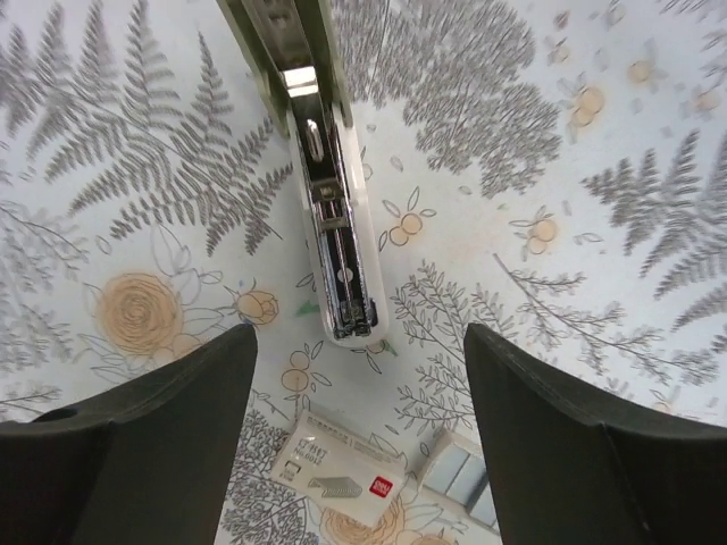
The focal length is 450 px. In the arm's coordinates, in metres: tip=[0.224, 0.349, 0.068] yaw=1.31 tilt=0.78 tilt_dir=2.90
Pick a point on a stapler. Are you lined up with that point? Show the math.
Stapler: pixel (286, 40)
Going straight down, the gripper lands at: (362, 314)
Offset right in the image: about -0.022 m
Offset up in the image: about 0.090 m
Image right, in the arm's axes = (cos(yaw), sin(yaw)) = (cos(1.31), sin(1.31)) = (0.258, 0.966)
Image up, in the arm's axes = (-sin(yaw), cos(yaw)) = (-0.966, 0.258)
Move = offset right * image right + offset up * image up = -0.022 * (0.258, 0.966) + 0.090 * (-0.966, 0.258) = (-0.093, 0.002) m
New position = tip + move = (0.224, 0.349) + (-0.093, 0.002) = (0.131, 0.351) m
Distance to move = sqrt((-0.093)^2 + 0.002^2) = 0.093 m
Lined up (within 0.02 m)? 0.093 >= 0.02, so no
